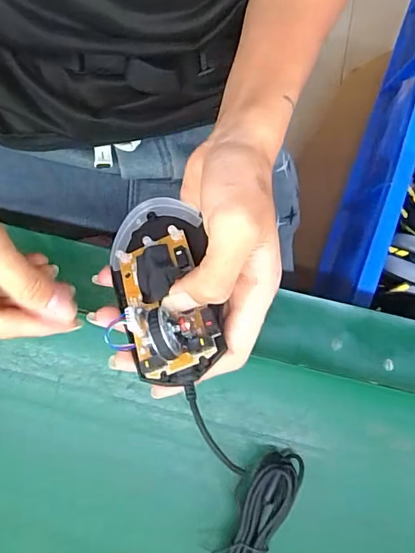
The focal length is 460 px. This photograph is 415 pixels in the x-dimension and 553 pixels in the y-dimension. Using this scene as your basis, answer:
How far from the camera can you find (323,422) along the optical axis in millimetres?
340

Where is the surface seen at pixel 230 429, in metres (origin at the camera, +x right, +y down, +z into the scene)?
(0.013, 0.105, 0.340)

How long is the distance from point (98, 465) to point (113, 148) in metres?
0.255

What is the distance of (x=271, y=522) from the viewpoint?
12.63 inches

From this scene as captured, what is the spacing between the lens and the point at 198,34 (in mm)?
323

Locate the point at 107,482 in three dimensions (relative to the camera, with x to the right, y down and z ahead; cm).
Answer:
(-7.6, 14.7, 34.7)

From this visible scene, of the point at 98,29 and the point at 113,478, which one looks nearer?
the point at 98,29

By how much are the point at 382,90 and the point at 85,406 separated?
25.65 inches

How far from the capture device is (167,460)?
34.1 centimetres

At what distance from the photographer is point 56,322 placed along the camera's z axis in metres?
0.247

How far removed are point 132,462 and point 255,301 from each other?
175mm

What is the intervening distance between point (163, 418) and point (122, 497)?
6.8 centimetres

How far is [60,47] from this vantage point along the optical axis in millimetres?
312

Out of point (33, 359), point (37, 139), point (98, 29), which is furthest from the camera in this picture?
point (37, 139)

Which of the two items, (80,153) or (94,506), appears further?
(80,153)

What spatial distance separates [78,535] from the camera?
0.346m

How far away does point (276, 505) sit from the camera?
12.72 inches

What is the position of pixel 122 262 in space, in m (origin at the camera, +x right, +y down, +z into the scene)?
(-0.054, -0.010, 0.277)

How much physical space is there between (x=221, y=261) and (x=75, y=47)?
0.708ft

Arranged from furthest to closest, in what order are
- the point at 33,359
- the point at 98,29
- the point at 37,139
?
the point at 37,139, the point at 33,359, the point at 98,29

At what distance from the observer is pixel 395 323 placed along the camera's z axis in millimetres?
357
